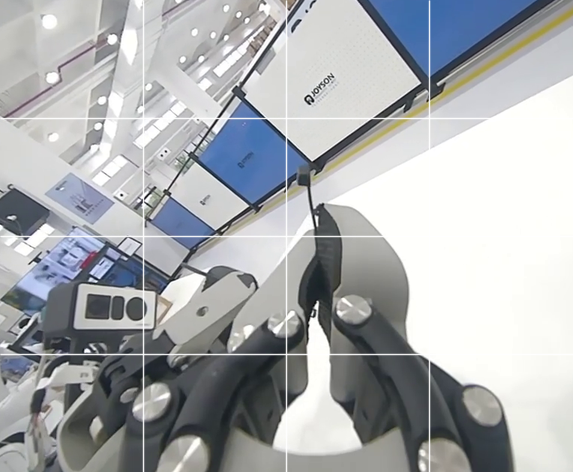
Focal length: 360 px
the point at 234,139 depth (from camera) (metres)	3.417
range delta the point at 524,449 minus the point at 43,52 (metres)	-5.679
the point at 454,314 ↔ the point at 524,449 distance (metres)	0.113
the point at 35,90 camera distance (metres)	6.247
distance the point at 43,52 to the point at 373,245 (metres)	7.546
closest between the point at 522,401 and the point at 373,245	point at 373,245
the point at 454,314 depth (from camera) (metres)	0.275
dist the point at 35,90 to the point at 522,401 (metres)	7.910
